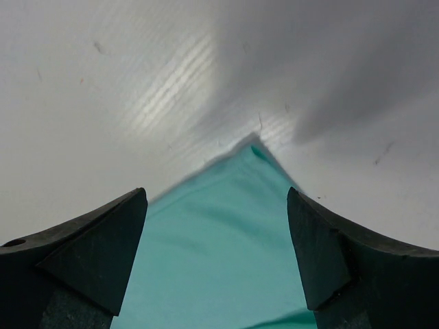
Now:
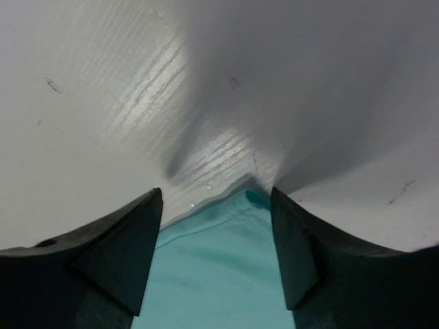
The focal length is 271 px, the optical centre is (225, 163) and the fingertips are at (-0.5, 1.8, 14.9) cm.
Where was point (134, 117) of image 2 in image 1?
[162, 77]
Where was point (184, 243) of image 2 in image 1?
[193, 200]
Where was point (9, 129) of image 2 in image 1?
[56, 87]
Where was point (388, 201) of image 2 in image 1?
[373, 161]
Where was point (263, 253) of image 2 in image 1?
[263, 210]
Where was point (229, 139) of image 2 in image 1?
[238, 100]
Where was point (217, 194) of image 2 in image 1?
[225, 151]
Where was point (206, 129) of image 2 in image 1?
[219, 90]
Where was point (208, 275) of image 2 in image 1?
[212, 235]
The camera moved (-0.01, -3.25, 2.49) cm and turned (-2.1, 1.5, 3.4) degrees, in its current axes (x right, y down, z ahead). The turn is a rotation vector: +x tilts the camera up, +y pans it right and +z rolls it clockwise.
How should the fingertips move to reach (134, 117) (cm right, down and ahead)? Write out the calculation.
Match in image 1: (162, 77)
Lens distortion: small
With the camera's turn undone = (162, 77) rotated by (2.1, -1.5, -3.4) degrees = (148, 70)
Shift in y = 70 − 117 = -47 px
Pixels from centre = 70 − 163 = -93 px
Depth = (focal length × move down − pixels from centre × move ahead) ÷ shift = (271 × (-3.25) − (-93) × 2.49) ÷ (-47) = (-880.75 − (-231.57)) ÷ (-47) = -649.18 ÷ (-47) = 13.8 cm
Right of the camera = (x − centre x) × depth ÷ focal length = (134 − 225) × 13.8 ÷ 271 = -4.6 cm
Down from the camera = (y − centre y) × depth ÷ focal length = (117 − 163) × 13.8 ÷ 271 = -2.3 cm
Offset = (right, down, depth) − fingertips = (-4.6, -2.3, 13.8) − (-0.5, 1.8, 14.9) = (-4.1, -4.1, -1.1) cm
If I closed now, would that point be between the fingertips? no
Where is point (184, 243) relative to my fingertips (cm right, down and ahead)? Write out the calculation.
Match in image 1: (193, 200)
Lens distortion: small
With the camera's turn undone = (193, 200) rotated by (2.1, -1.5, -3.4) degrees = (188, 192)
Shift in y = 192 − 243 = -51 px
Pixels from centre = 192 − 163 = 29 px
Depth = (focal length × move down − pixels from centre × move ahead) ÷ shift = (271 × (-3.25) − 29 × 2.49) ÷ (-51) = (-880.75 − 72.21) ÷ (-51) = -952.96 ÷ (-51) = 18.7 cm
Right of the camera = (x − centre x) × depth ÷ focal length = (184 − 225) × 18.7 ÷ 271 = -2.8 cm
Down from the camera = (y − centre y) × depth ÷ focal length = (243 − 163) × 18.7 ÷ 271 = 5.5 cm
Offset = (right, down, depth) − fingertips = (-2.8, 5.5, 18.7) − (-0.5, 1.8, 14.9) = (-2.3, 3.7, 3.8) cm
If I closed now, would that point be between the fingertips? no
